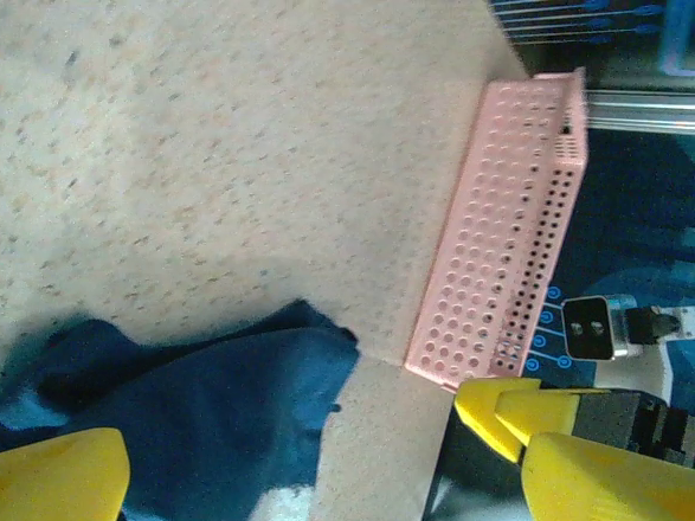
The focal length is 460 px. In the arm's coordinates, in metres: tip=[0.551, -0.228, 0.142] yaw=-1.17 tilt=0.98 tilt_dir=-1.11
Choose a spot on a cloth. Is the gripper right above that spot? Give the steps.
Cloth: pixel (219, 417)
Spot straight below the gripper: (23, 299)
Error right in the image ~ 0.037 m
Error up in the image ~ -0.053 m
Image right, in the arm's axes = (cos(yaw), sin(yaw)) = (cos(-1.17), sin(-1.17)) = (0.390, -0.921)
Image up, in the arm's axes = (-sin(yaw), cos(yaw)) = (0.921, 0.390)
Move = error right * image right + error up * image up = 0.037 * (0.390, -0.921) + (-0.053) * (0.921, 0.390) = (-0.034, -0.055) m
Target = tip + move = (0.551, -0.228) + (-0.034, -0.055) = (0.517, -0.283) m
Length of the move = sqrt((-0.034)**2 + (-0.055)**2) = 0.065 m
Lined up (within 0.02 m)? 0.065 >= 0.02, so no
